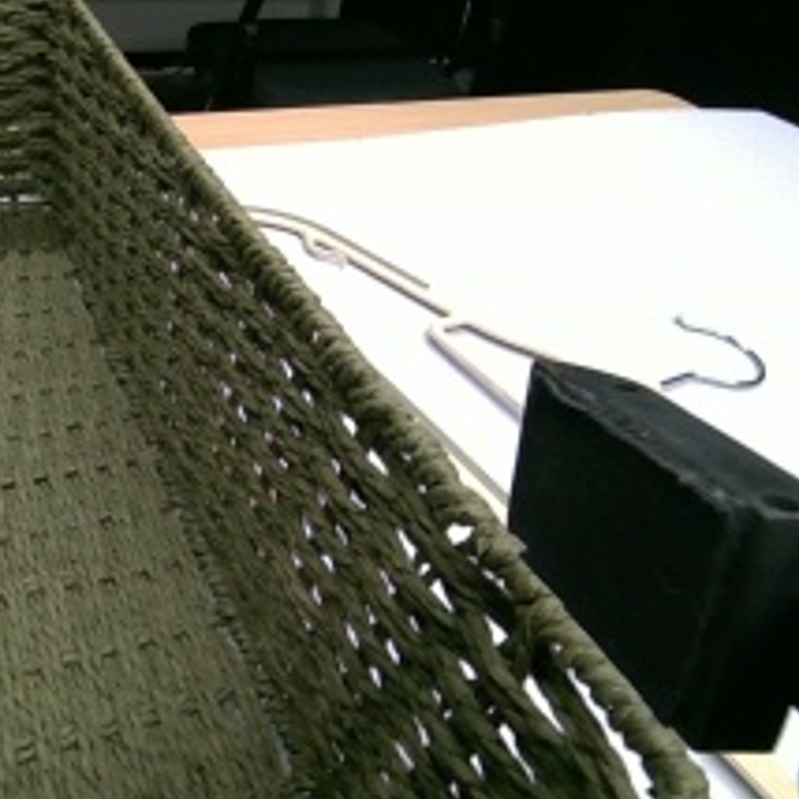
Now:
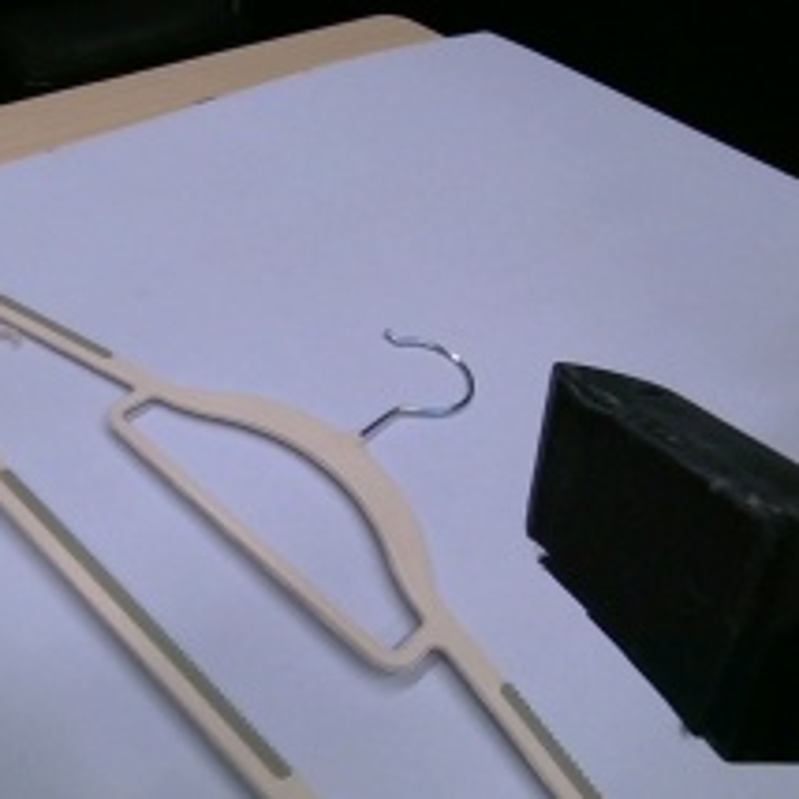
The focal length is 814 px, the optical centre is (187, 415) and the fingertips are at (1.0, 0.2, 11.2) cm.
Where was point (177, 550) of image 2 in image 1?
[493, 433]
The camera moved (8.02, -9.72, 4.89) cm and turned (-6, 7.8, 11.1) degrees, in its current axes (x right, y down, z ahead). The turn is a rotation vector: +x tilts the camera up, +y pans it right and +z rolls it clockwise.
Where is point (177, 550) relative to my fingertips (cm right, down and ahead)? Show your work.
Same point in image 1: (493, 433)
Lens distortion: small
Corrected for the turn = (493, 433) rotated by (6, -7.8, -11.1) degrees = (364, 302)
Shift in y = 302 - 550 = -248 px
Pixels from centre = 302 - 415 = -113 px
Depth = (focal length · move down - pixels from centre · move ahead) / shift = (814 · (-9.72) - (-113) · 4.89) / (-248) = (-7912.08 - (-552.57)) / (-248) = -7359.51 / (-248) = 29.7 cm
Right of the camera = (x - centre x) · depth / focal length = (177 - 187) · 29.7 / 814 = -0.4 cm
Down from the camera = (y - centre y) · depth / focal length = (550 - 415) · 29.7 / 814 = 4.9 cm
Offset = (right, down, depth) - fingertips = (-0.4, 4.9, 29.7) - (1.0, 0.2, 11.2) = (-1.4, 4.7, 18.5) cm
Would closing now pinch that exact spot? no
